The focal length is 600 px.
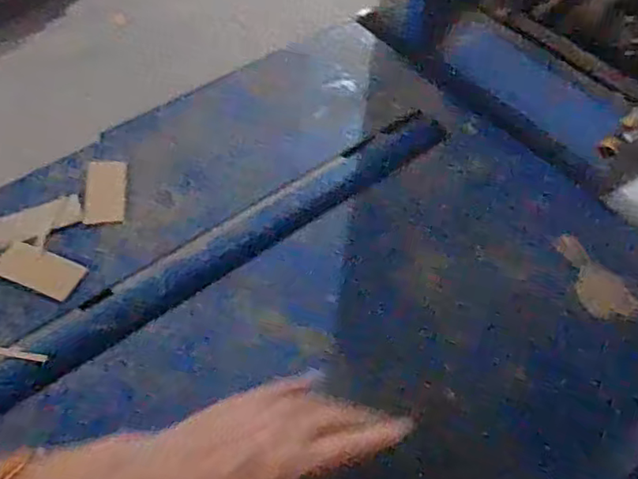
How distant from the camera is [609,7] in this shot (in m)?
0.77

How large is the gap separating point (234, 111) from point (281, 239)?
0.18 meters

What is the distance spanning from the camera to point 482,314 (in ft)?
1.68

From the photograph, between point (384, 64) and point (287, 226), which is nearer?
point (287, 226)

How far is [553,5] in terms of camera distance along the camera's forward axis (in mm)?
757

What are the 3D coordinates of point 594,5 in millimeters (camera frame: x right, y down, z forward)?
(350, -297, 767)

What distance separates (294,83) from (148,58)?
1.88 m

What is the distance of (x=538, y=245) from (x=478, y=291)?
7.9cm

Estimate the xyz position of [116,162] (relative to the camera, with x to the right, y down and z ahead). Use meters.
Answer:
(-0.200, -0.076, 0.596)

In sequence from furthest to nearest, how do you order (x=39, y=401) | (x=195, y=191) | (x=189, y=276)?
1. (x=195, y=191)
2. (x=189, y=276)
3. (x=39, y=401)

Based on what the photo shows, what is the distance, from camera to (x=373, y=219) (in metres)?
0.57

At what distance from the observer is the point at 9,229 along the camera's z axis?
549 mm

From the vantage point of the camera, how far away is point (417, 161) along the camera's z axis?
614mm

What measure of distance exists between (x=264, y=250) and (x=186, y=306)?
88 mm

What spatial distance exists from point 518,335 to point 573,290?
0.07 meters

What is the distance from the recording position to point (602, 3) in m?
0.77

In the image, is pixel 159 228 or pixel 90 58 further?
pixel 90 58

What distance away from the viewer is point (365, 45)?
71.8 cm

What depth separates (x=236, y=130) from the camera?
25.39 inches

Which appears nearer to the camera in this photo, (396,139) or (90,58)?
(396,139)

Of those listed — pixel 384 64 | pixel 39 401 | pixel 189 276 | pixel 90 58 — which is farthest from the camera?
pixel 90 58

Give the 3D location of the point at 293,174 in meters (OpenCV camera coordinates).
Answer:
(-0.027, -0.067, 0.622)

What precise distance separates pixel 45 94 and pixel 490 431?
174.3cm
